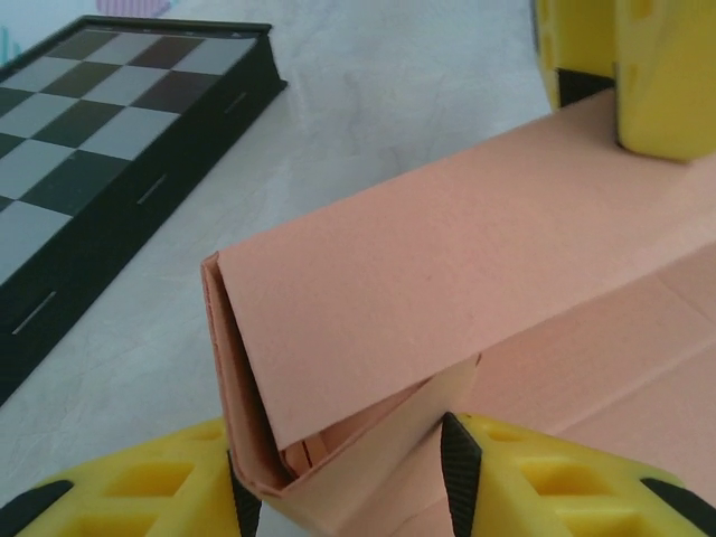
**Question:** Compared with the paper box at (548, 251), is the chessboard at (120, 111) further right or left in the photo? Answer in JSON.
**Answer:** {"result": "left"}

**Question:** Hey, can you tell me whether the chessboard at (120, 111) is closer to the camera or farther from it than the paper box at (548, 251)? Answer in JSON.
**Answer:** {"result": "farther"}

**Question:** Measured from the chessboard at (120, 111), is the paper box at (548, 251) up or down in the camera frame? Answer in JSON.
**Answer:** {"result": "down"}

